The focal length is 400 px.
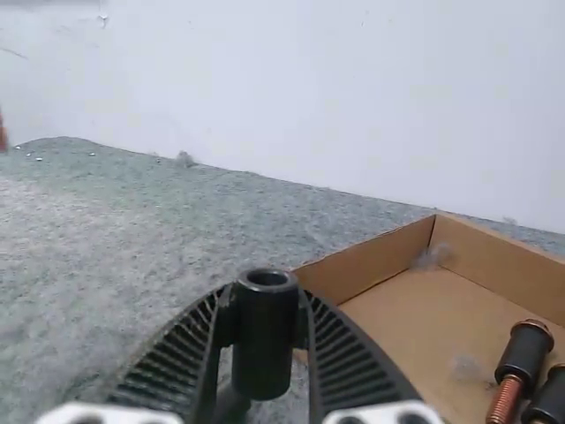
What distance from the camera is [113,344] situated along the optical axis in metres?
0.238

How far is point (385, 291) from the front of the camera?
305 mm

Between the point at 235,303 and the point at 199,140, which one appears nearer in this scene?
the point at 235,303

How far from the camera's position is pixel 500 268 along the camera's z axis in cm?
29.3

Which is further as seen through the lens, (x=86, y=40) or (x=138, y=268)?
(x=86, y=40)

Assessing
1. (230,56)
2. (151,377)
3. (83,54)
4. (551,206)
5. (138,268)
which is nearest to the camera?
(151,377)

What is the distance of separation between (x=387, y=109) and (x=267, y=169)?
0.181m

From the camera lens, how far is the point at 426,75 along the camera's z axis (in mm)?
412

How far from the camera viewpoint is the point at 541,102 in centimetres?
37.4

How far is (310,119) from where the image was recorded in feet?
1.611

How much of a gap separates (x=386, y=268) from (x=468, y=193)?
0.181 meters

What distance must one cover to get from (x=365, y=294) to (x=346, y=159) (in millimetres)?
224

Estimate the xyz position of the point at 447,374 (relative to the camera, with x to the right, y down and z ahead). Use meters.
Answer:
(0.091, 0.094, 0.233)

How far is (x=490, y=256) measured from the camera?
11.73 inches

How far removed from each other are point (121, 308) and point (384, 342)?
6.93 inches

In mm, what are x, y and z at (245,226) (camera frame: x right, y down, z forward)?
(-45, 14, 396)

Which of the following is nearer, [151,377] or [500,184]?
[151,377]

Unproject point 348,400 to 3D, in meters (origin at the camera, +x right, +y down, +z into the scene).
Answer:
(0.012, 0.038, 0.081)

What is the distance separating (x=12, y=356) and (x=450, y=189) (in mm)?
413

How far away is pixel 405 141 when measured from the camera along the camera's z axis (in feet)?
1.463

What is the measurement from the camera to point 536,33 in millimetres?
356

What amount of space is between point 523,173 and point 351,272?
0.237m

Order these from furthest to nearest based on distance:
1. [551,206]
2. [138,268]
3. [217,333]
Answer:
1. [551,206]
2. [138,268]
3. [217,333]
